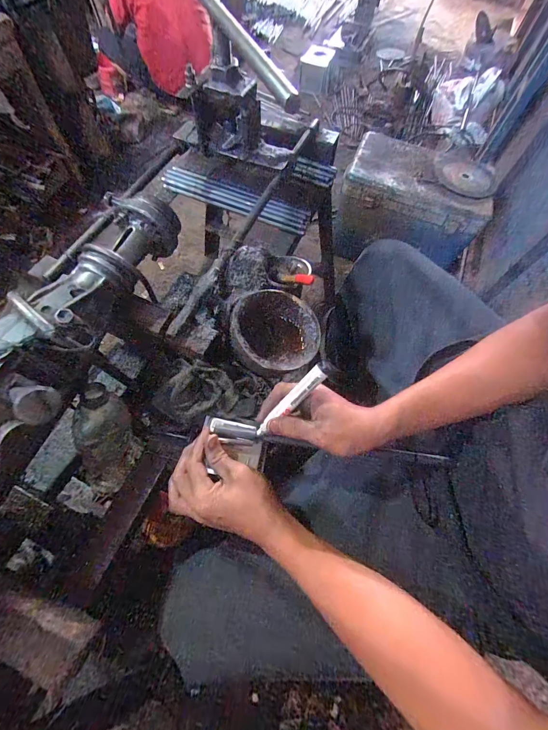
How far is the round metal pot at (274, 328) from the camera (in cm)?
46.4
